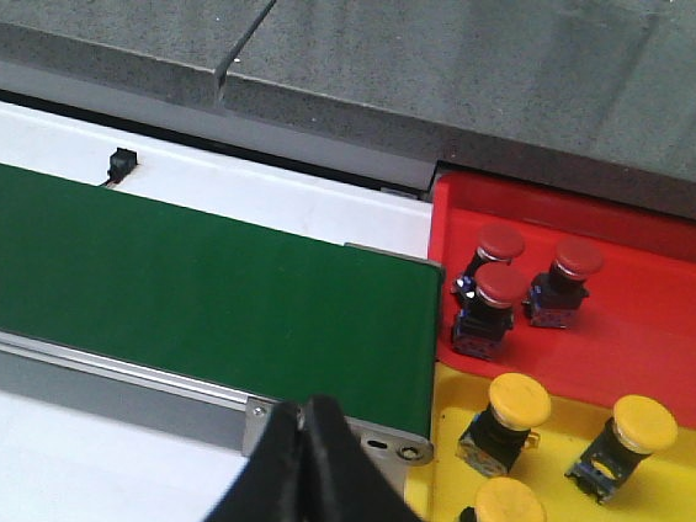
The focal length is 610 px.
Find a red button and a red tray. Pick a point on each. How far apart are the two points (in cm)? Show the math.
Red button: at (499, 239), depth ≈ 47.3 cm
Red tray: at (631, 344), depth ≈ 51.5 cm
Offset across the image ≈ 15.0 cm
Depth offset = 51.5 - 47.3 = 4.2 cm
Distance = sqrt(offset across the image^2 + depth offset^2) = sqrt(15.0^2 + 4.2^2) = 15.6 cm
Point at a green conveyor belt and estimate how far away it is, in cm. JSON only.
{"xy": [111, 273], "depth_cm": 41.3}
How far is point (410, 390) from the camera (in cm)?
37.6
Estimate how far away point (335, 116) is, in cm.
57.3
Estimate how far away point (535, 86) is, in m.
0.629
